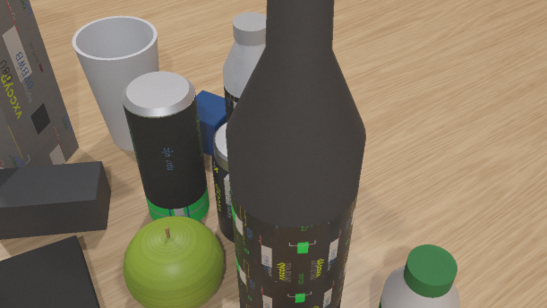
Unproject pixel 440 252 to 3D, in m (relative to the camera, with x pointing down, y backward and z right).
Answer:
(0.060, -0.333, 0.101)

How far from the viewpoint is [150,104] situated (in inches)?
15.82

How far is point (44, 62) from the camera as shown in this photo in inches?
19.30

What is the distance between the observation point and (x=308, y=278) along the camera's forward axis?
1.095 ft

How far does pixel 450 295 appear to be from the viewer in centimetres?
33.3

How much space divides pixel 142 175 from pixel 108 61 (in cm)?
10.4

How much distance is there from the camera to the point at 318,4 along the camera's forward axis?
9.32 inches

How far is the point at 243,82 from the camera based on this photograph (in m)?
0.470

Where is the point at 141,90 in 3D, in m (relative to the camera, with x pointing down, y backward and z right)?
(-0.046, -0.413, -0.096)

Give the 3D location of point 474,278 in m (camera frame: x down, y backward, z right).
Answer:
(0.103, -0.451, 0.166)

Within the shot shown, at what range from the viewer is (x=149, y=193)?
0.462 m

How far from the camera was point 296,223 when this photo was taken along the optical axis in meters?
0.297

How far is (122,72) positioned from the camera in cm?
48.9

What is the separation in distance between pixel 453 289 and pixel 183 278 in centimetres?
18.1

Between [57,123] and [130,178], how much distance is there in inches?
3.22

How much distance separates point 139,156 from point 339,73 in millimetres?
217
